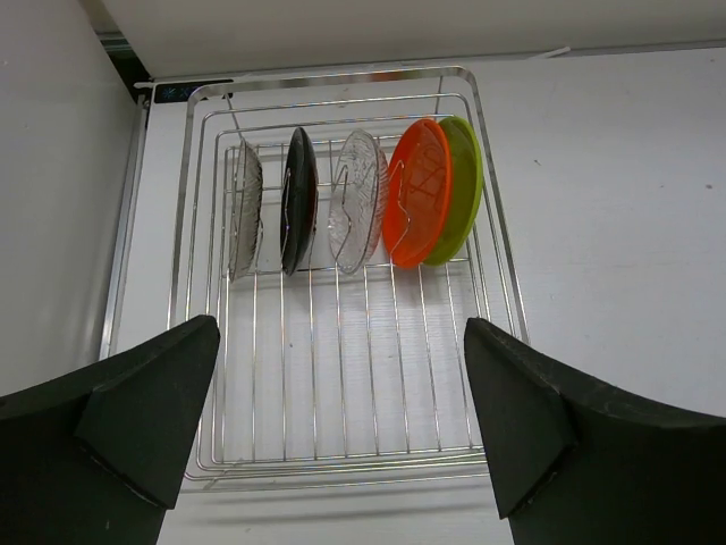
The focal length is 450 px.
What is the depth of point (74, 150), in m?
0.499
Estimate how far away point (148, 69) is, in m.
0.630
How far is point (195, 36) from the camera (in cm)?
58.2
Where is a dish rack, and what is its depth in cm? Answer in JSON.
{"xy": [338, 388], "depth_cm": 46.9}
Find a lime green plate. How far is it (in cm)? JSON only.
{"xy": [467, 170], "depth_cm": 39.8}
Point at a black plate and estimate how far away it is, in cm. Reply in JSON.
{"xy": [301, 169], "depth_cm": 42.6}
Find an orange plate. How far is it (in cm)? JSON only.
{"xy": [420, 192], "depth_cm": 44.5}
